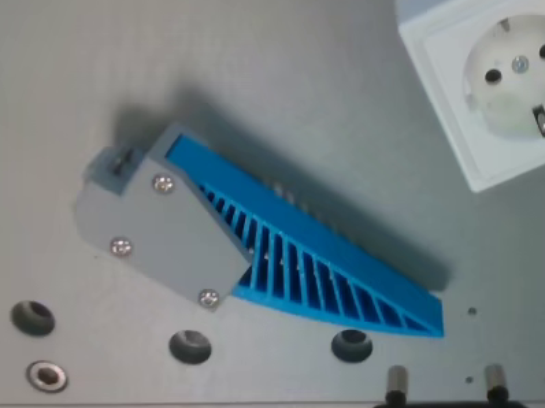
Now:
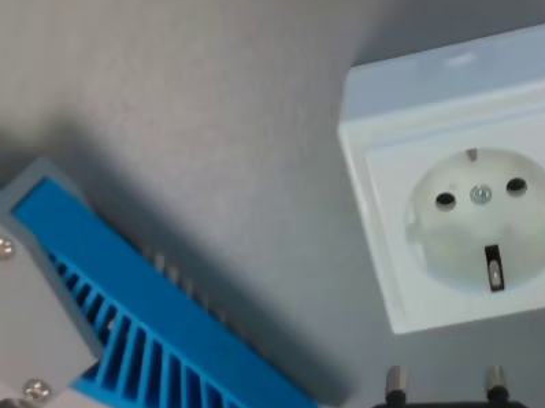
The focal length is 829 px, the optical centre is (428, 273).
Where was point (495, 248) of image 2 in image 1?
[540, 107]
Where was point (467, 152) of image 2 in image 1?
[501, 24]
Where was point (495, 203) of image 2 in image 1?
[532, 70]
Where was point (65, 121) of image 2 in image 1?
[187, 88]
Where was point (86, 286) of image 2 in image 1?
[231, 207]
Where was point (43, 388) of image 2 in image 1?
[212, 295]
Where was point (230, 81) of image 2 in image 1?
[306, 26]
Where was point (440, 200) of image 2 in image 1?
[489, 77]
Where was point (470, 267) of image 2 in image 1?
[523, 125]
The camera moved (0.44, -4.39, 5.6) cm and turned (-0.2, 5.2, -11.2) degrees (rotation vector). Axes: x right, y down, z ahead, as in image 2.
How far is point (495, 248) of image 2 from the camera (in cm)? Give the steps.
Match in image 1: (540, 107)
Lens distortion: small
Corrected for the turn = (540, 107) rotated by (0.2, -5.2, 11.2) degrees = (495, 123)
Disparity in y = 123 − 248 = -125 px
Pixels from centre = 123 − 273 = -150 px
Depth = (focal length × move down − pixels from centre × move ahead) / disparity = (829 × (-4.39) − (-150) × 5.6) / (-125) = (-3639.31 − (-840)) / (-125) = -2799.31 / (-125) = 22.4 cm
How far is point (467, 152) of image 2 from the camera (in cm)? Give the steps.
Match in image 1: (501, 24)
Lens distortion: small
Corrected for the turn = (501, 24) rotated by (0.2, -5.2, 11.2) degrees = (473, 34)
Disparity in y = 34 − 152 = -118 px
Pixels from centre = 34 − 273 = -239 px
Depth = (focal length × move down − pixels from centre × move ahead) / disparity = (829 × (-4.39) − (-239) × 5.6) / (-118) = (-3639.31 − (-1338.4)) / (-118) = -2300.91 / (-118) = 19.5 cm
